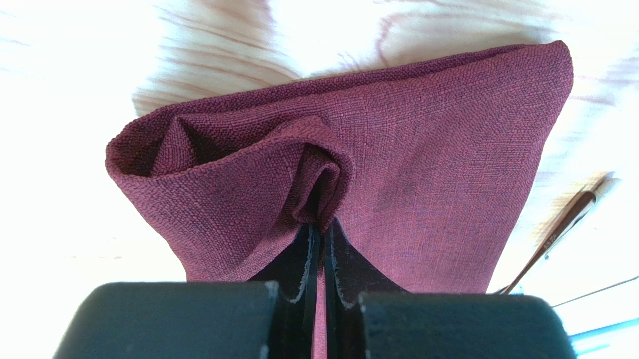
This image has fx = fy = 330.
What's the z-distance of the point at column 509, row 222 from the camera in cm?
18.3
Tell me the distance from the viewpoint to the point at column 623, row 220. (Unit: cm)
26.3
distance from camera to the point at column 32, row 54 in cm?
8.6
Between the point at column 424, row 107 and the point at column 53, row 35, what's closest to the camera?
point at column 53, row 35
Give me the depth of the point at column 80, row 282. (Unit: cm)
14.2
The point at column 42, row 123 closer than 20 cm to the lens?
yes
The point at column 424, row 107 is how far from the point at column 53, row 35 in cm?
11.6
